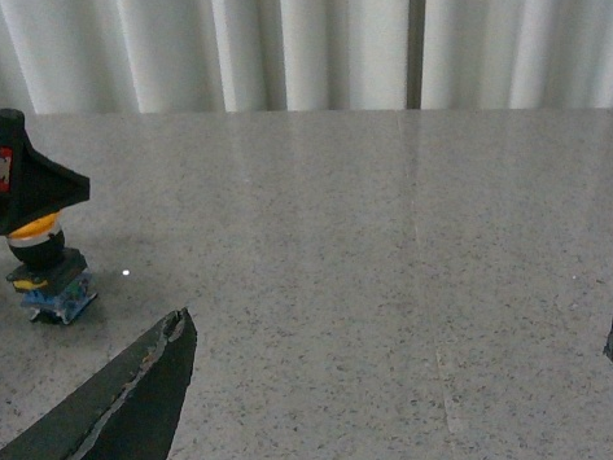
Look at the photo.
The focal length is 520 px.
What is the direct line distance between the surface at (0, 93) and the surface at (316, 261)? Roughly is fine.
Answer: About 60 centimeters.
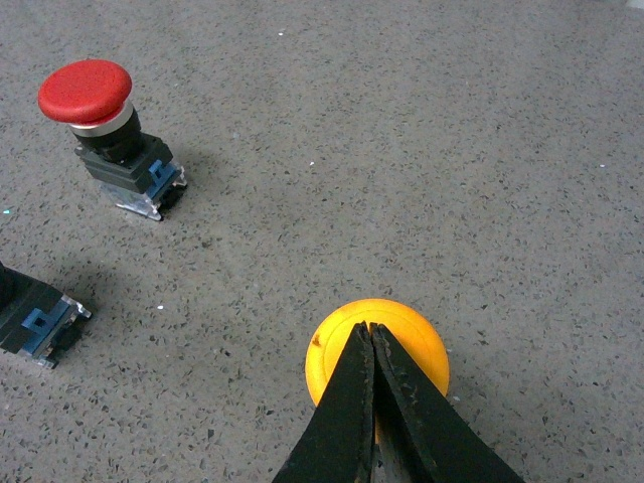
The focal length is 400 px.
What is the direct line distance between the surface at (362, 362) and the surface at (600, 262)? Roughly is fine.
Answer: About 19 centimeters.
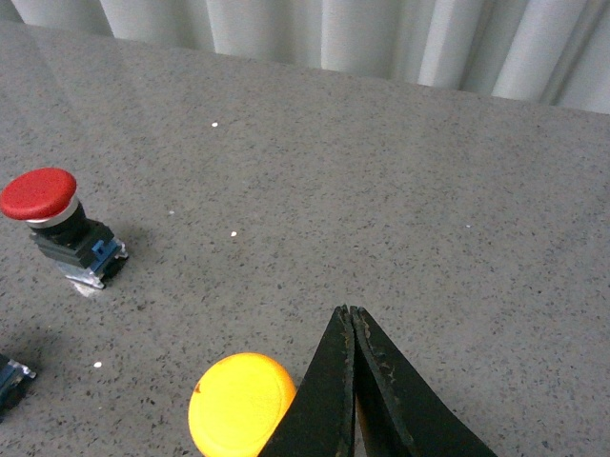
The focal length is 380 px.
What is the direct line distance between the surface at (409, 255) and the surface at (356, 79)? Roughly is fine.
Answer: About 25 centimeters.
